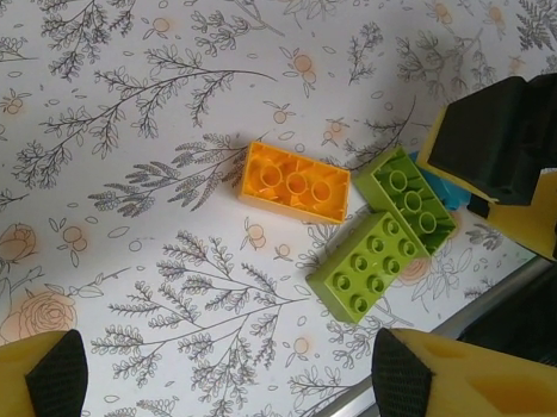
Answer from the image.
For alignment with the orange brick at (296,181), the direction of travel is right.
The fingertips would come level with the orange brick at (296,181) after a forward move of 0.168 meters.
